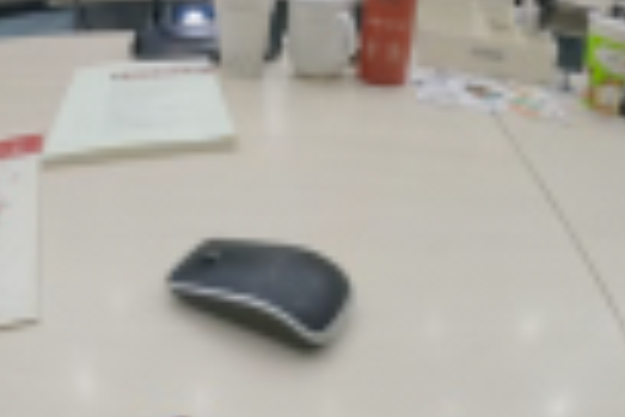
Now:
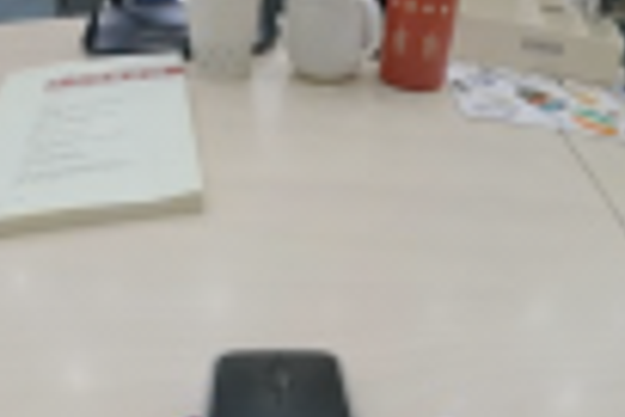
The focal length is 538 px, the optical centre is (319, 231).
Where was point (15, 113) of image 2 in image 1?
[90, 93]
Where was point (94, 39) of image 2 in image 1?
[141, 48]
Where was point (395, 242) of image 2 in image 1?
[359, 167]
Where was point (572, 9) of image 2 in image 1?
[514, 24]
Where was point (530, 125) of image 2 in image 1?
[468, 109]
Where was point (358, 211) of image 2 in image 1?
[336, 151]
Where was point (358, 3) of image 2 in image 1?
[340, 21]
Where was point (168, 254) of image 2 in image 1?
[214, 170]
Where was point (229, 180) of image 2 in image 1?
[251, 134]
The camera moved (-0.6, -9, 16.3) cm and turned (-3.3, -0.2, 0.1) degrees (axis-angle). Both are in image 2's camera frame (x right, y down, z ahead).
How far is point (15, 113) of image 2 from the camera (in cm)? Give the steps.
Same point in image 1: (90, 93)
Lens distortion: too large to triangulate
Depth by eye: about 38.8 cm
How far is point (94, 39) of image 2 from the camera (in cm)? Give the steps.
Same point in image 1: (141, 48)
Lens distortion: too large to triangulate
Depth by eye: about 50.6 cm
